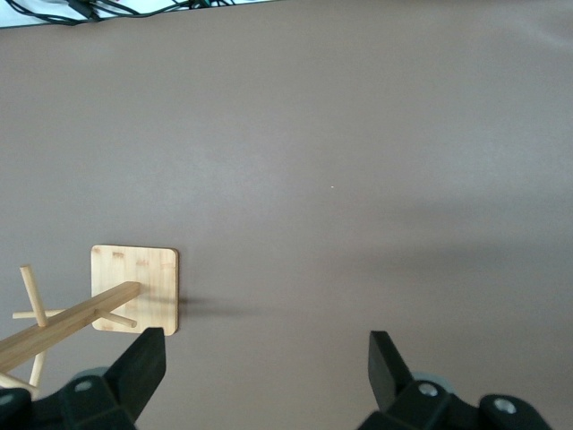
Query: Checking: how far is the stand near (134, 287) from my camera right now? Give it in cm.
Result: 60.9 centimetres
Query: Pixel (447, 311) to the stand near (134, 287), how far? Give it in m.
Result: 0.543 metres
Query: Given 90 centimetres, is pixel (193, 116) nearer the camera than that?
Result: yes
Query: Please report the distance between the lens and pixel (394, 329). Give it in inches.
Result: 23.5 inches
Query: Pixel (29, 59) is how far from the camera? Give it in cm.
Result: 61.5 centimetres
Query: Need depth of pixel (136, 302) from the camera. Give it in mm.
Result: 625 millimetres
